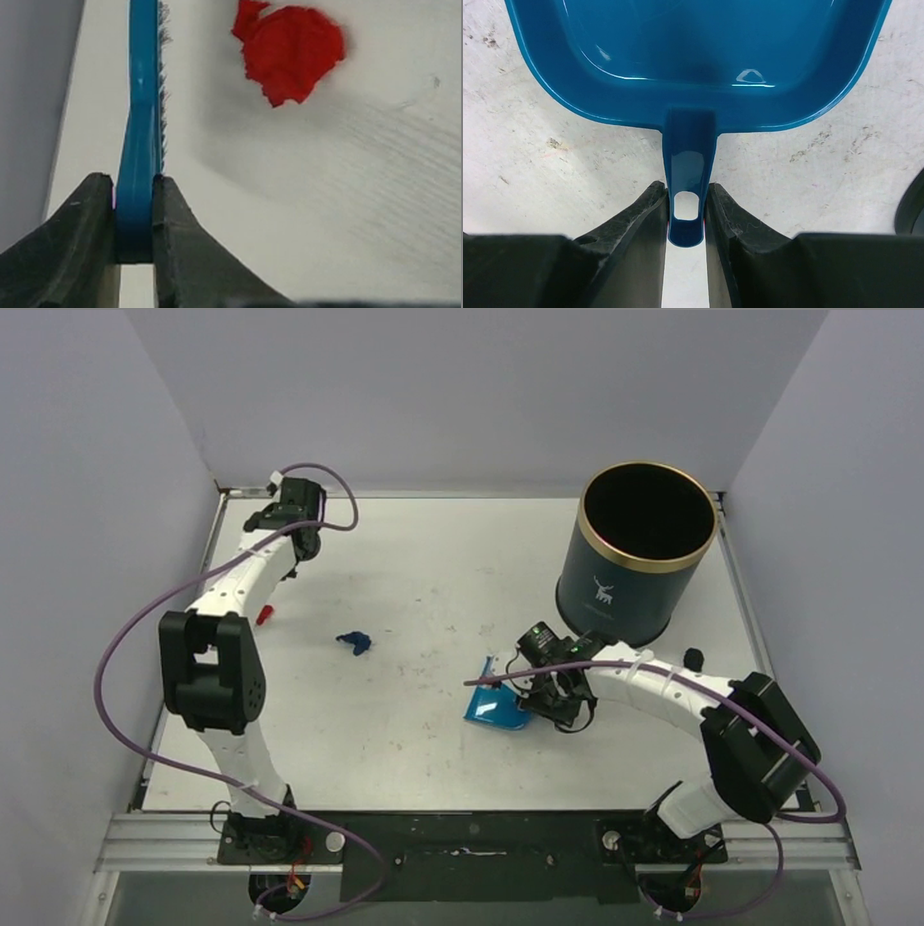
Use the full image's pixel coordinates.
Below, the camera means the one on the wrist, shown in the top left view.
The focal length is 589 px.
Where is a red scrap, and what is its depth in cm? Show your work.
Position in the image: (290, 52)
Opposite edges: (239, 0), (320, 79)
Apparent size = √((320 - 239)² + (79 - 0)²) = 113 px
Physical size ≈ 5.2 cm
Depth = focal length · physical size / apparent size = 589 · 5.2 / 113 = 27.1 cm
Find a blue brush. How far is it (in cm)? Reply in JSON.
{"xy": [141, 86], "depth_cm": 17.6}
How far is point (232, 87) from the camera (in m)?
0.298
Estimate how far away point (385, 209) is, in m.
0.260
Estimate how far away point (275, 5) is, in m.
0.274
